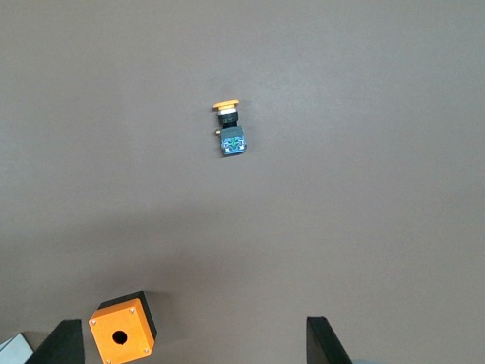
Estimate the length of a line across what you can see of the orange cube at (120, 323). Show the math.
True span ~ 8.6 cm
Opposite edges: (114, 303), (133, 360)
Apparent span = sqrt((133 - 114)**2 + (360 - 303)**2) = 60 px
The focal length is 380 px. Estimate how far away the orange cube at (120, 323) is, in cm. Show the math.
Depth = focal length * true span / apparent span = 380 * 8.6 / 60 = 54.5 cm
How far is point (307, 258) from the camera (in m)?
0.60
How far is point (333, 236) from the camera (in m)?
0.60
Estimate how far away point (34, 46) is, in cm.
56.6
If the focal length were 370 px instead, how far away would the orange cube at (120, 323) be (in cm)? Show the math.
Depth = focal length * true span / apparent span = 370 * 8.6 / 60 = 53.0 cm
